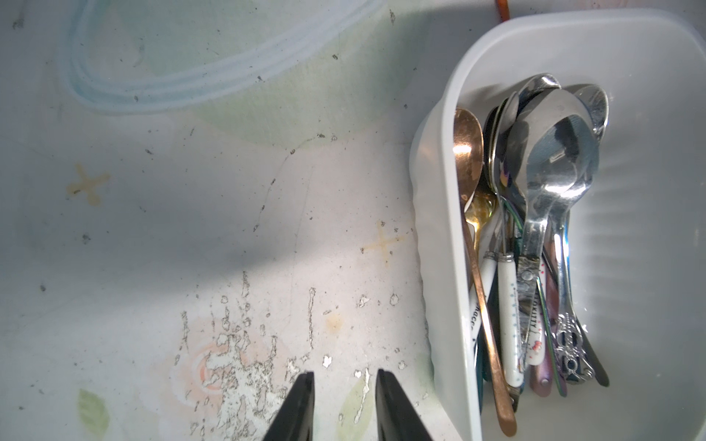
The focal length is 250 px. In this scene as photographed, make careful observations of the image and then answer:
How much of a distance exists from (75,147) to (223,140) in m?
0.081

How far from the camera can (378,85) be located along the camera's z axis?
165 mm

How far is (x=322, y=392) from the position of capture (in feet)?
0.582

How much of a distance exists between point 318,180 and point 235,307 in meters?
0.096

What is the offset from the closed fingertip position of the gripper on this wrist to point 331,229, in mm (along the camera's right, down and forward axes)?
(-12, -50, 74)

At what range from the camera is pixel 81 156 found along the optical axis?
0.144 metres

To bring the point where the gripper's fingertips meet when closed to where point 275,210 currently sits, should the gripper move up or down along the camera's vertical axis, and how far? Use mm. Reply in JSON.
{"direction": "up", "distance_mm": 62}

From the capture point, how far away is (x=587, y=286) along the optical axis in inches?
7.86

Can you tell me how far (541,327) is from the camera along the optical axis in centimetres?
18.3

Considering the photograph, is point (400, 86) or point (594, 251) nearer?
point (400, 86)

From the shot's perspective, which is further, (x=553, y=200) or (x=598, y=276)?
(x=598, y=276)

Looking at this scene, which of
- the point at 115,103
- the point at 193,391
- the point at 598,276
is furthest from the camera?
the point at 598,276

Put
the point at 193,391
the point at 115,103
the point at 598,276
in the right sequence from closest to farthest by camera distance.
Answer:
the point at 115,103
the point at 193,391
the point at 598,276

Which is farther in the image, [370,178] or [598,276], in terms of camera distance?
[598,276]

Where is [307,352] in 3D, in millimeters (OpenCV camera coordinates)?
(-28, 81, 174)

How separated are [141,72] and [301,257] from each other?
140 millimetres

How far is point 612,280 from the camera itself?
193mm

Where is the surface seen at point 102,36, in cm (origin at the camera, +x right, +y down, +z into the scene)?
(-14.0, -10.3, 14.1)

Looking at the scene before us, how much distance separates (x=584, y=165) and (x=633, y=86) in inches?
2.97

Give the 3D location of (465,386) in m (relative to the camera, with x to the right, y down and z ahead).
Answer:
(0.056, 0.070, 0.117)

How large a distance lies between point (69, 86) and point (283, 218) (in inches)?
5.39

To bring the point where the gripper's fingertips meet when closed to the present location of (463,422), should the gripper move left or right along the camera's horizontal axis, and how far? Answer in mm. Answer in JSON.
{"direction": "right", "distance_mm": 59}

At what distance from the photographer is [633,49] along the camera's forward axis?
14.0cm

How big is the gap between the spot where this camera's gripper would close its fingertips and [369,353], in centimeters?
9.3

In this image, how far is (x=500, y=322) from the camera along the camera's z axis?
169 millimetres

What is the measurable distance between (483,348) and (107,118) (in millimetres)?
275

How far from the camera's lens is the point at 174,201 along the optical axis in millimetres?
153
